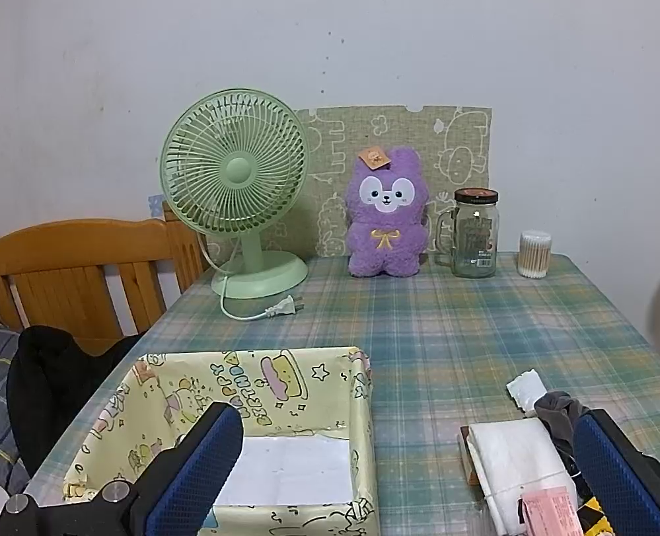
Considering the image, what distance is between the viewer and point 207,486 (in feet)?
0.289

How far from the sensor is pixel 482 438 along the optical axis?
25.1 cm

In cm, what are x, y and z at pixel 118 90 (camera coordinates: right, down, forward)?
(-46.6, -37.4, 72.6)

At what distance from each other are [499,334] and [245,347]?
331mm

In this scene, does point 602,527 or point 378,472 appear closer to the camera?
point 602,527

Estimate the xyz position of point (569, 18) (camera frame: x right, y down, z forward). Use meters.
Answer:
(0.417, -0.483, 0.557)

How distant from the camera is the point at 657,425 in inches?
11.01

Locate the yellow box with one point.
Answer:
[242,462]

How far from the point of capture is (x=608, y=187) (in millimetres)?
662

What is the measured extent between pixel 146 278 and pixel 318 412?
664mm

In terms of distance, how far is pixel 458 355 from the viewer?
0.453 metres

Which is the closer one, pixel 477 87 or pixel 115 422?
pixel 115 422

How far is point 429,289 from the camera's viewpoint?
0.628m

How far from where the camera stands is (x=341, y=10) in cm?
62.6

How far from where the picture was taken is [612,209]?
2.217 feet

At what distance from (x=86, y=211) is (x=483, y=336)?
87.9 centimetres

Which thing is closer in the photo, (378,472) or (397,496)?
(397,496)

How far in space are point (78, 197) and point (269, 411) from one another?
0.790 meters
